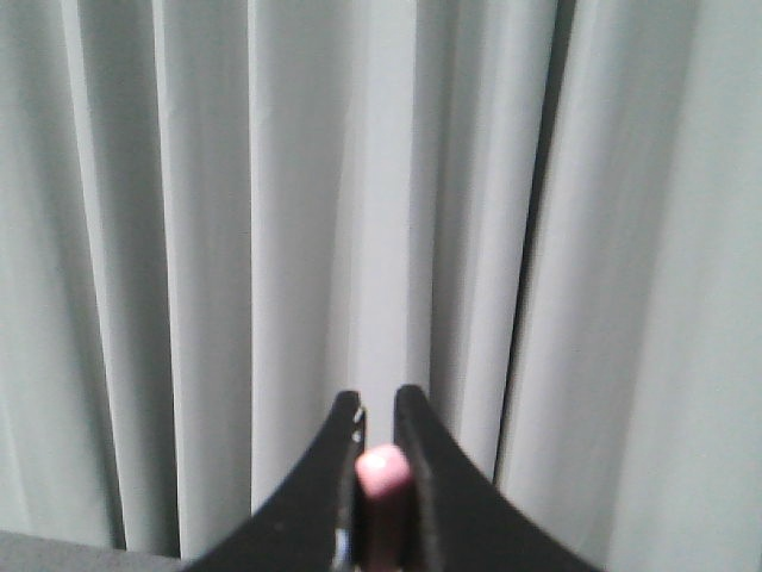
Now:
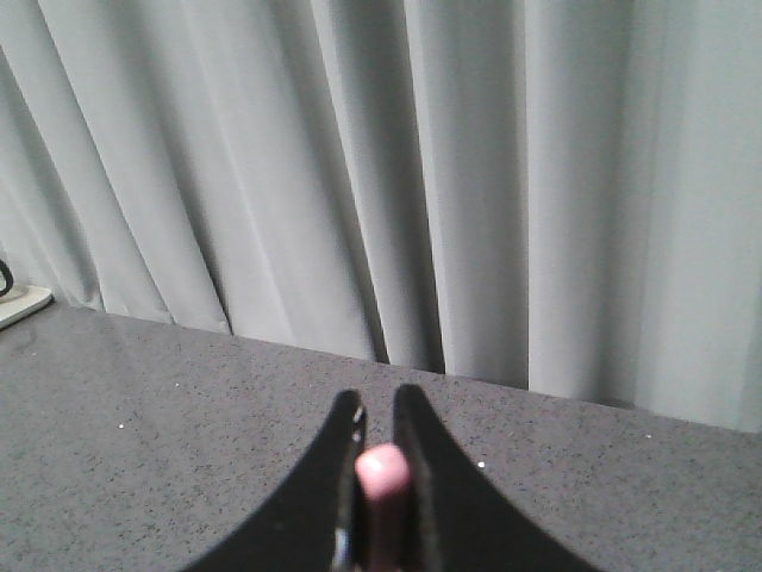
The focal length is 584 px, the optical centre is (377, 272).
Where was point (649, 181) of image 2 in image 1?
[340, 391]
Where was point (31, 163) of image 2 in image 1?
out of view
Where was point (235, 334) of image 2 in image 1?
out of view
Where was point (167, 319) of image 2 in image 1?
out of view
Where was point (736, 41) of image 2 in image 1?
[379, 307]
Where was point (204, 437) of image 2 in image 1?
out of view
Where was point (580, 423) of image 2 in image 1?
out of view
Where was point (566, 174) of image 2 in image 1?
[279, 384]
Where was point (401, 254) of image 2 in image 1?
[149, 441]
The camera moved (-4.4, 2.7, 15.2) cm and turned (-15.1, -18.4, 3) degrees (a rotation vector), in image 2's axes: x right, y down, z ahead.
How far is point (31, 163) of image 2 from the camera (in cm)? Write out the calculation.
Match in image 1: out of view, so can't triangulate
Estimated depth ≈ 74.8 cm
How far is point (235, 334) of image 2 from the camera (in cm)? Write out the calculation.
Match in image 1: out of view, so can't triangulate
Estimated depth ≈ 71.4 cm
